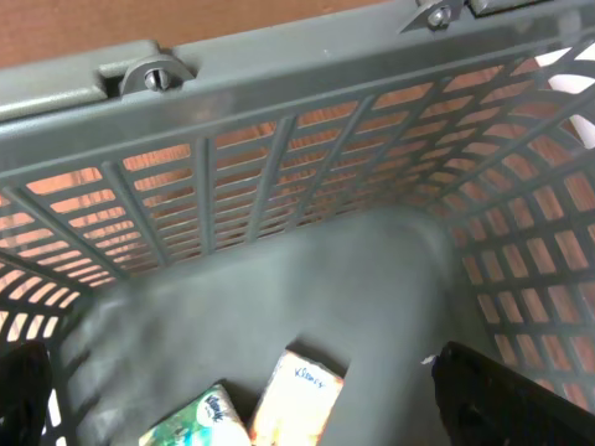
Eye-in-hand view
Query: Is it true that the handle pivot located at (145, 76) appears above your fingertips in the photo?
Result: Yes.
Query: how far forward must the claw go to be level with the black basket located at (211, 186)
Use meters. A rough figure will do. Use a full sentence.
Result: The remaining forward travel before the fingers are even with the black basket located at (211, 186) is 0.12 m.
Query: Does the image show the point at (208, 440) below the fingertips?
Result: Yes.
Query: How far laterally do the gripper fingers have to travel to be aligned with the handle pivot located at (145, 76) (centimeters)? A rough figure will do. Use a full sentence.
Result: Taken left-right from the claw, the handle pivot located at (145, 76) is located 3 cm left.
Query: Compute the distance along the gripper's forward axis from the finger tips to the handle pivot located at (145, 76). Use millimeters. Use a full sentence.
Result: The fingertips would draw level with the handle pivot located at (145, 76) after a forward move of 55 mm.
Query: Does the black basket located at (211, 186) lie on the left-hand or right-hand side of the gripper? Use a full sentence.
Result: From the hand's current position, the black basket located at (211, 186) is to the left.
